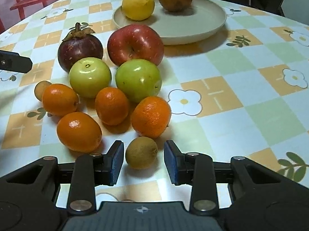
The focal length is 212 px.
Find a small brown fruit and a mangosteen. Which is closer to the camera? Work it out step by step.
Small brown fruit: pixel (141, 152), depth ≈ 15.0 cm
Mangosteen: pixel (80, 46), depth ≈ 23.9 cm
Comparison: 15.0 < 23.9
Closer to the camera: small brown fruit
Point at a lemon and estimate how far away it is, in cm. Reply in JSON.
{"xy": [138, 5], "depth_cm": 32.8}
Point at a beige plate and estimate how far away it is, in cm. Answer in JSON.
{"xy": [200, 22], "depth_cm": 33.7}
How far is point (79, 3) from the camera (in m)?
0.50
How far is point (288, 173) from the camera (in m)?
0.14
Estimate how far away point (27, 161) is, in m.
0.18
